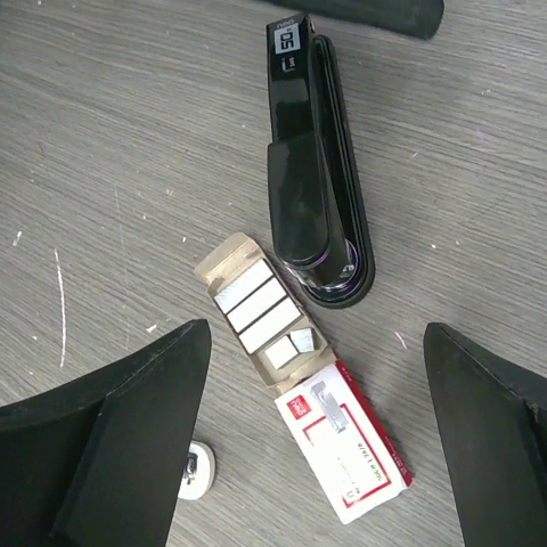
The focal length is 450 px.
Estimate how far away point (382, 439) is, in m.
0.213
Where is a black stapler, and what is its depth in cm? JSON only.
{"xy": [321, 242], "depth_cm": 18.2}
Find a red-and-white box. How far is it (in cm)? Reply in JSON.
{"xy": [357, 466], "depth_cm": 21.4}
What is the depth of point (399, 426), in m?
0.223
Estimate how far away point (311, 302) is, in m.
0.245
